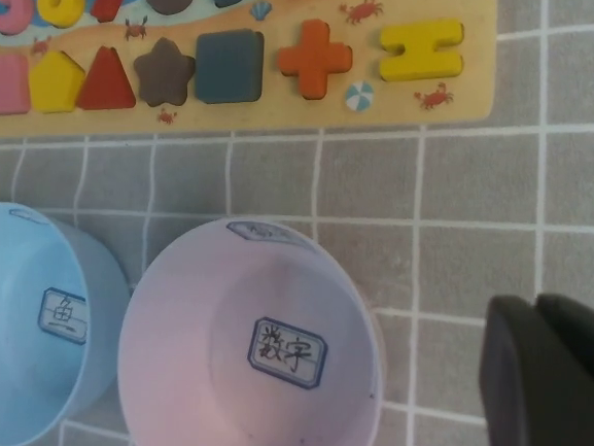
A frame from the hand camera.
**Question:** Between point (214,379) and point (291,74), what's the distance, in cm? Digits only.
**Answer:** 15.3

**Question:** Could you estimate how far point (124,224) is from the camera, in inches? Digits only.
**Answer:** 13.4

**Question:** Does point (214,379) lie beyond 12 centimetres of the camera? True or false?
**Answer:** true

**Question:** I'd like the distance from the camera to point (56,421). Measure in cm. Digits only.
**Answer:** 28.7

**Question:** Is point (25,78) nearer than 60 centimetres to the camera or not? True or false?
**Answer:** true

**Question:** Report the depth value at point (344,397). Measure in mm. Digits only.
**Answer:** 276

